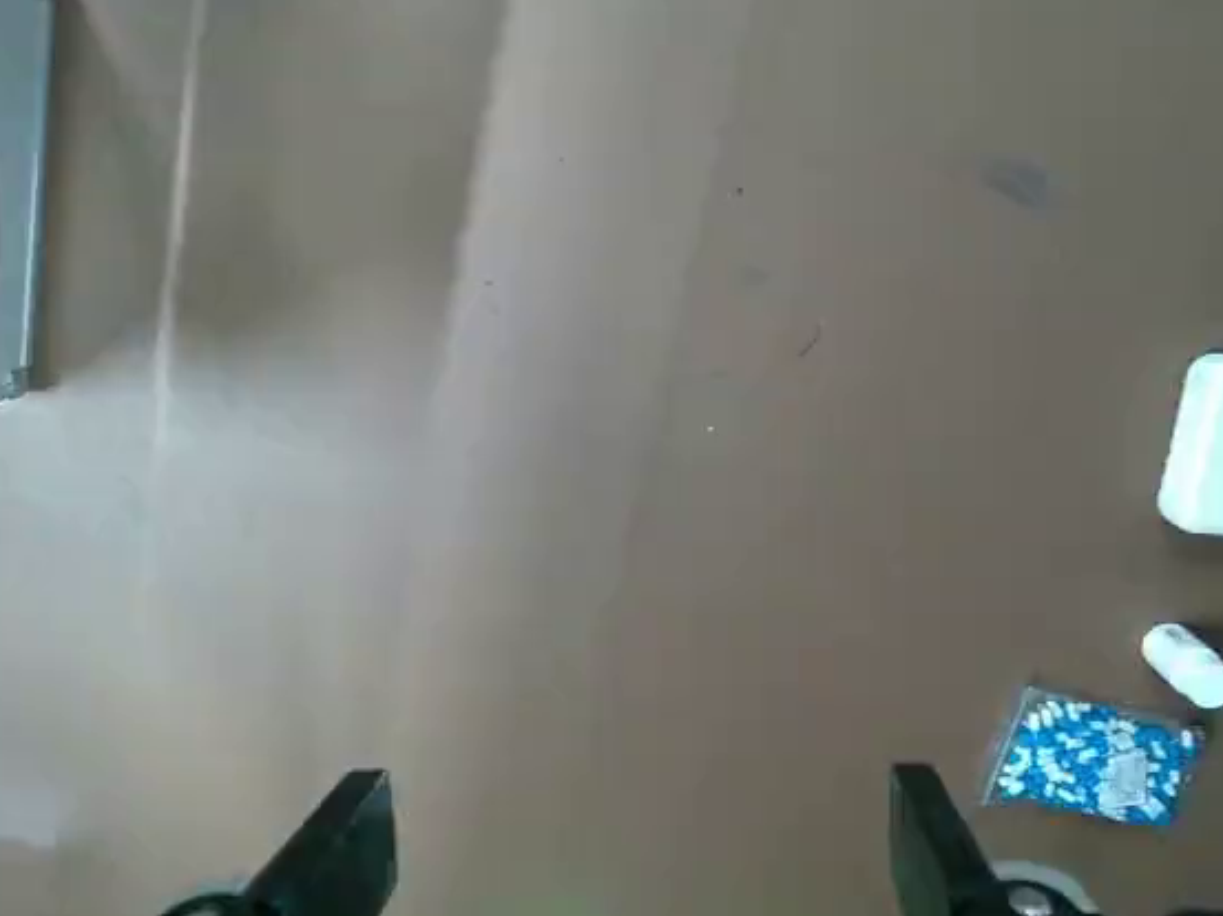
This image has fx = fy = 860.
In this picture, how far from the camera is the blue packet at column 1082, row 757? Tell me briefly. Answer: 585 millimetres or so.
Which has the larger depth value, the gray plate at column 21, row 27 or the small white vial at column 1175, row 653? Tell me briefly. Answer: The small white vial.
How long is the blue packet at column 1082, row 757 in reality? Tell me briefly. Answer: Maybe 134 millimetres.
